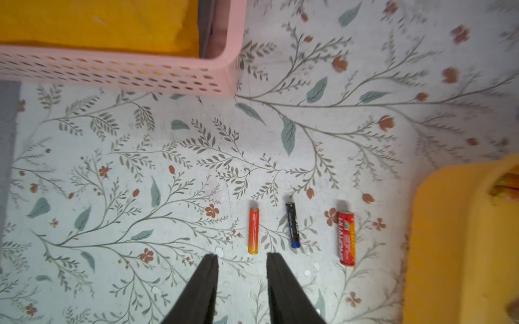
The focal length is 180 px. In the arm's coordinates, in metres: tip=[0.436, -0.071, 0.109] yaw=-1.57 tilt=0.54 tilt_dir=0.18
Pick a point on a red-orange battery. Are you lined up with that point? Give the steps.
Red-orange battery: at (255, 212)
Where the gripper would land: (257, 217)
Gap right in the image ≈ -0.003 m
Gap up in the image ≈ 0.005 m
Image right, in the arm's axes = (cos(yaw), sin(yaw)) = (cos(-1.57), sin(-1.57)) = (0.001, -1.000)
Image up, in the arm's axes = (-sin(yaw), cos(yaw)) = (1.000, 0.001)
Move = gap right × image right + gap up × image up = -0.003 × (0.001, -1.000) + 0.005 × (1.000, 0.001) = (0.005, 0.003) m
Goal = tip + move = (0.436, -0.071) + (0.005, 0.003) = (0.441, -0.068) m
Distance to move = √(0.005² + 0.003²) = 0.006 m
Lined up (within 0.02 m)? 0.006 < 0.02, so yes
